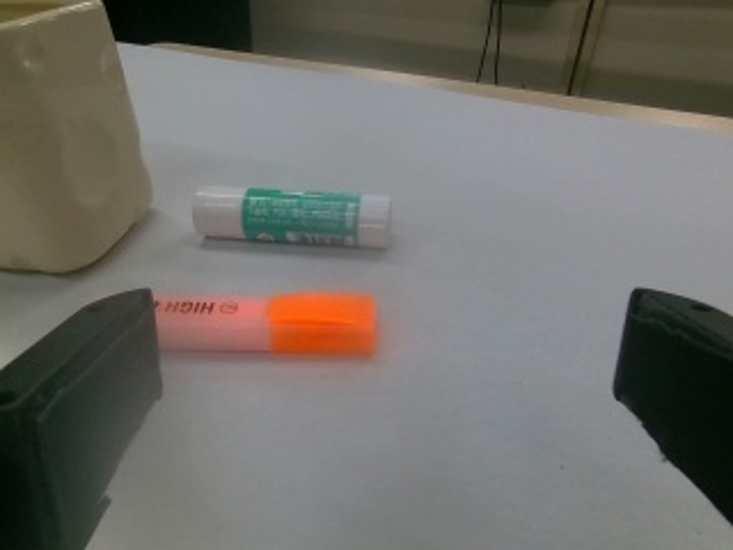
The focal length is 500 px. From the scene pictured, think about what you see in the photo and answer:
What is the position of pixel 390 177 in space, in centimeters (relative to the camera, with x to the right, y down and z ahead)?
(1.4, -6.0, 30.6)

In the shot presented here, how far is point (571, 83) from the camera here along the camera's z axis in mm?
1408

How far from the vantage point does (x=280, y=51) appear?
1650mm

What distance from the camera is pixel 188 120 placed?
384mm

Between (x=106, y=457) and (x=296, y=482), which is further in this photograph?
(x=296, y=482)

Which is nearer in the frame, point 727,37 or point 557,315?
point 557,315

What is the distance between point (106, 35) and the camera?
20.8 centimetres

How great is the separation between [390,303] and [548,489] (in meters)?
0.093

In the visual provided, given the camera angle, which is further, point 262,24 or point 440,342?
point 262,24

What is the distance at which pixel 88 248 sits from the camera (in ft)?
0.720

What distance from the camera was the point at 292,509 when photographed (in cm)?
14.1

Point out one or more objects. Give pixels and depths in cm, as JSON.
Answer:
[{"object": "orange highlighter", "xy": [266, 321], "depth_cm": 18.4}]

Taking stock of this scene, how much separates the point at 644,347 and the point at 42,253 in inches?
8.94

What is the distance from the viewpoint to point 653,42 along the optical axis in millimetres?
1287

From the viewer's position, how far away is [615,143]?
34.3 cm

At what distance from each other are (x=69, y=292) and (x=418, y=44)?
1.454 meters

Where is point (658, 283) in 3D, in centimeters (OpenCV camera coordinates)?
(12.9, 0.4, 22.6)

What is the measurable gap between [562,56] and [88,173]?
4.745 ft
